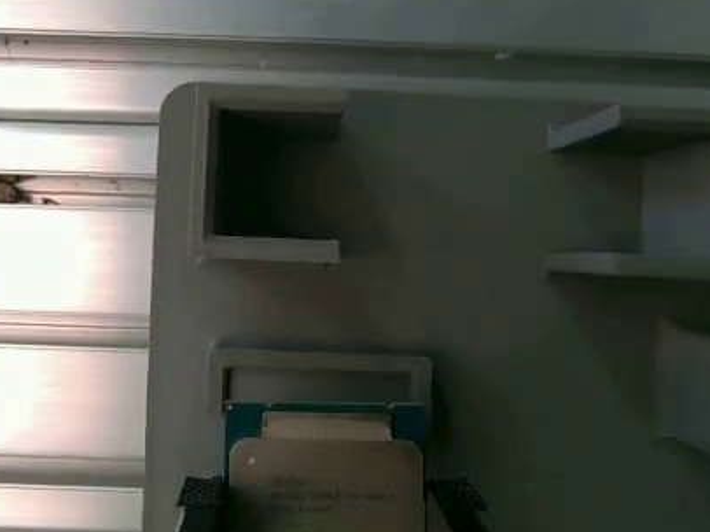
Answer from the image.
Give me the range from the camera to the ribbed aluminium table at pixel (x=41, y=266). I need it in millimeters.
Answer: 188 mm.
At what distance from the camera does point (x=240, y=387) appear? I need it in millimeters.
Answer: That's 178 mm.
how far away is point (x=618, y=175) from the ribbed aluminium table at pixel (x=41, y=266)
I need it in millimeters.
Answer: The distance is about 164 mm.
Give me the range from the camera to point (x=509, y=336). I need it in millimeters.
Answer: 197 mm from the camera.
